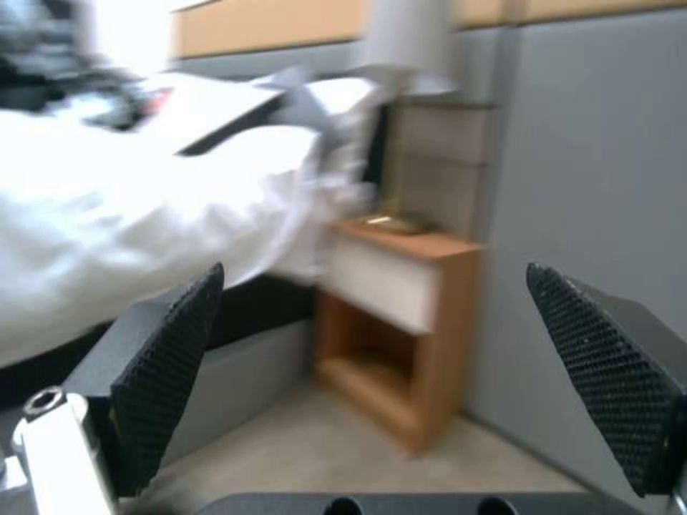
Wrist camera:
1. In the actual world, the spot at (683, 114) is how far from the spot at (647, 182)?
125 mm
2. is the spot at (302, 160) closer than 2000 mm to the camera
yes
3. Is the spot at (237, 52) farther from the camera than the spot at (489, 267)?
yes
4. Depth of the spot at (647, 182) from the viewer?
836 mm
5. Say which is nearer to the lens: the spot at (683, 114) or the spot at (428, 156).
the spot at (683, 114)
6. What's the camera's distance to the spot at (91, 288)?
609 mm
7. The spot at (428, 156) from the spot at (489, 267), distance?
339 mm
